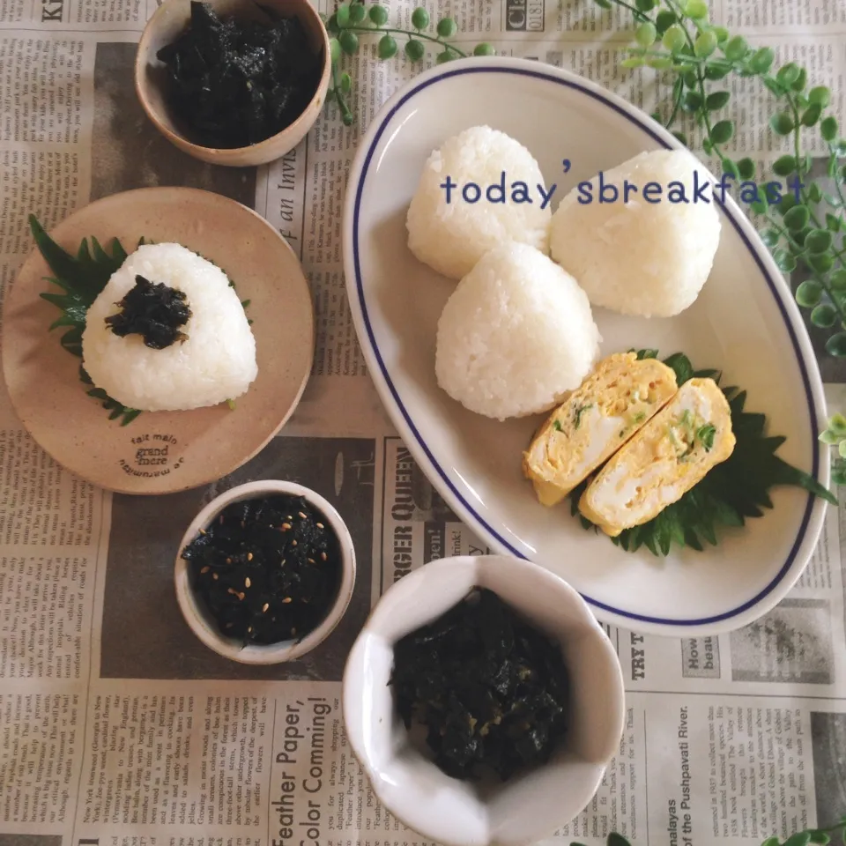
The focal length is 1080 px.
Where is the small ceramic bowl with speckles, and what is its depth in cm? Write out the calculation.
Position in the image: (264, 571)
Endpoints: (215, 650), (317, 493)
Apparent span = √((317 - 215)² + (650 - 493)²) = 187 px
Real span ≈ 7.4 cm
Distance from the camera = focal length · real span / apparent span = 1080 · 7.4 / 187 = 42.7 cm
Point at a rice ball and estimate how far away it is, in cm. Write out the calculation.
Position in the image: (515, 336)
Endpoints: (479, 413), (548, 258)
Apparent span = √((548 - 479)² + (413 - 258)²) = 170 px
Real span ≈ 6.8 cm
Distance from the camera = focal length · real span / apparent span = 1080 · 6.8 / 170 = 43.2 cm
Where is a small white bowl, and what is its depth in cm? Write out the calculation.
Position in the image: (201, 612)
Endpoints: (224, 656), (307, 488)
Apparent span = √((307 - 224)² + (656 - 488)²) = 187 px
Real span ≈ 7.4 cm
Distance from the camera = focal length · real span / apparent span = 1080 · 7.4 / 187 = 42.7 cm
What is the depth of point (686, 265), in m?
0.438
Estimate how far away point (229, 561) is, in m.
0.426
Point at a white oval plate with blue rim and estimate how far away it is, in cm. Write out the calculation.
Position in the image: (705, 331)
Endpoints: (401, 93), (762, 613)
Apparent span = √((762 - 401)² + (613 - 93)²) = 633 px
Real span ≈ 26.5 cm
Distance from the camera = focal length · real span / apparent span = 1080 · 26.5 / 633 = 45.2 cm
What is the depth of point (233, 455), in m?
0.453
